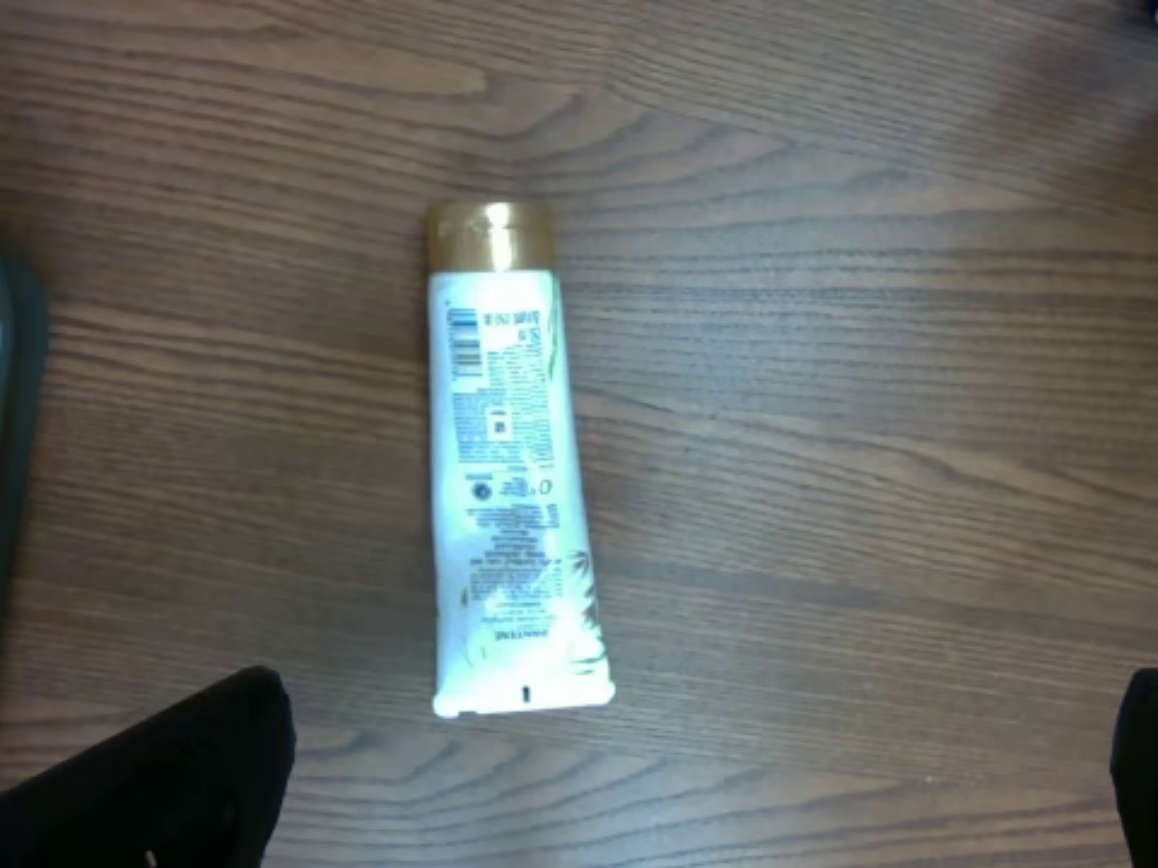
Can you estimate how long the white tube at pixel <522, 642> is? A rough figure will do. 21 centimetres
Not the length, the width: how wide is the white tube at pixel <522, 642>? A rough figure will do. 6 centimetres
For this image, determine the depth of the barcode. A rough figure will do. 29 centimetres
